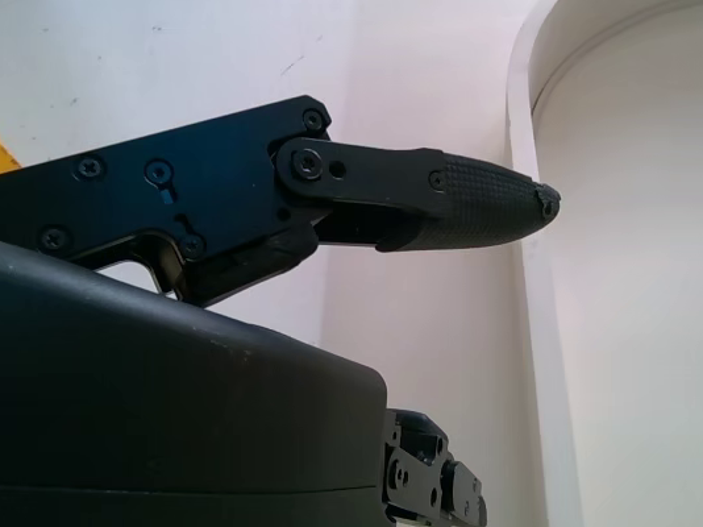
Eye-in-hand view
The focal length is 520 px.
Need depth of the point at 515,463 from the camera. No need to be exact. Around 54 centimeters.
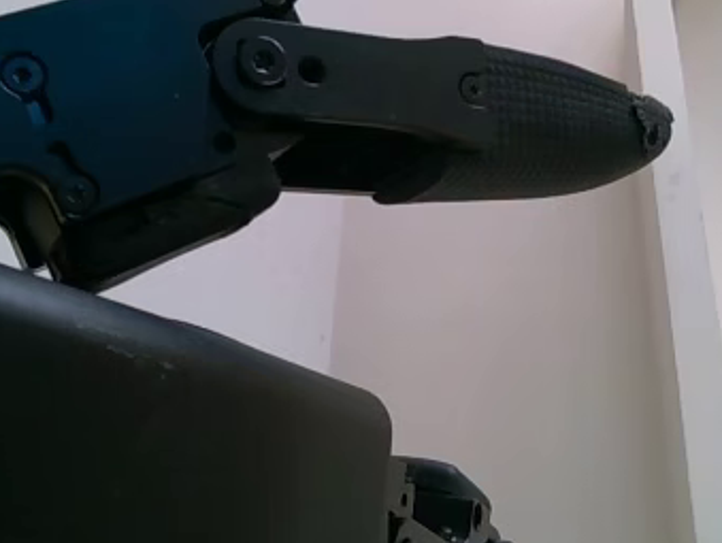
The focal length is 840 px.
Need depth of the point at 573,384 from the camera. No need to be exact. Around 60 centimeters.
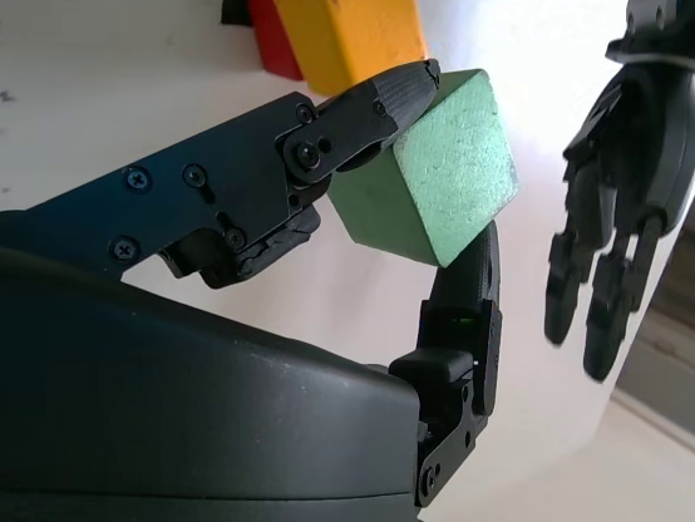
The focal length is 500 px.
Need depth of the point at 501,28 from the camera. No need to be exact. Around 37 centimeters.
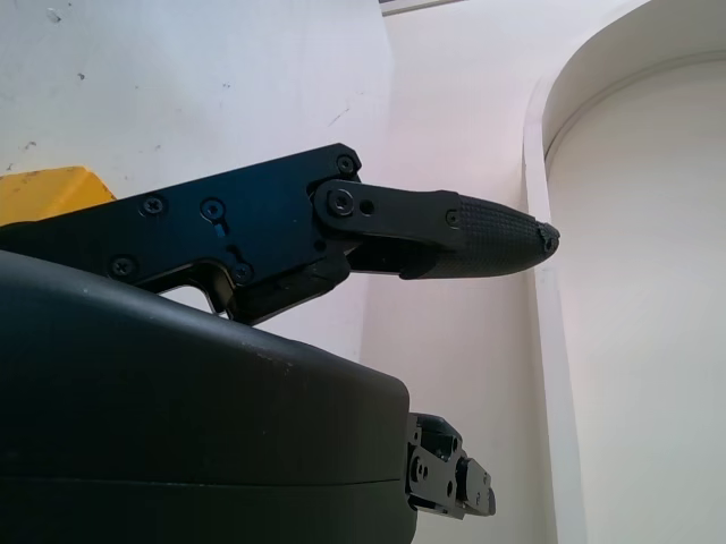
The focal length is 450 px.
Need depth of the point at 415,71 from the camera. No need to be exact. Around 93 centimeters.
